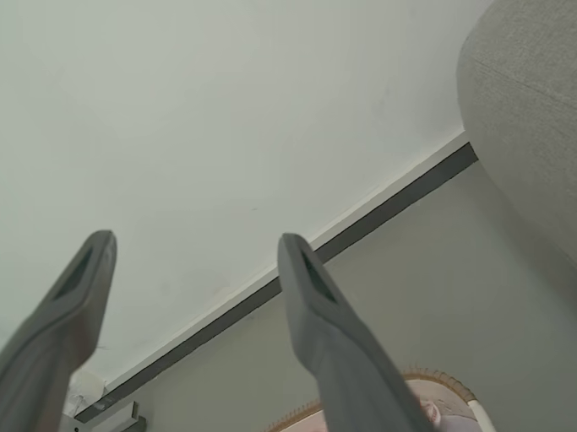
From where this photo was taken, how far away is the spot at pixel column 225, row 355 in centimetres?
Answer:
90
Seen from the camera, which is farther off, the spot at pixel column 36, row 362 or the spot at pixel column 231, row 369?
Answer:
spot at pixel column 231, row 369
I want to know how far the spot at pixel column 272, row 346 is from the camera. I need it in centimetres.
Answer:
83
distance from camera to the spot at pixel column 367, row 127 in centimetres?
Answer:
73
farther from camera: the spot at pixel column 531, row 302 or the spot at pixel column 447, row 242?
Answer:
spot at pixel column 447, row 242
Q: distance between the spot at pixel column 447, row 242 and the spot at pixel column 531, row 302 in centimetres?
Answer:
17
